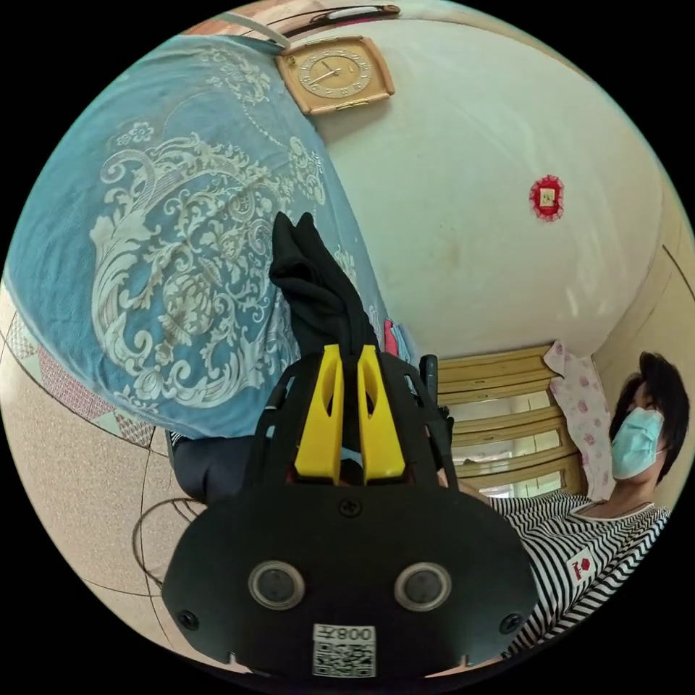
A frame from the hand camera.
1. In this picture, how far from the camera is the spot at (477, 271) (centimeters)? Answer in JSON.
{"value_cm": 110.5}
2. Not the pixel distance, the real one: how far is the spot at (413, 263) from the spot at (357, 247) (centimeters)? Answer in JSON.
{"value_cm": 43.1}
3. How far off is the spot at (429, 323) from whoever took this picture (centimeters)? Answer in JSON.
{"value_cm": 160.5}
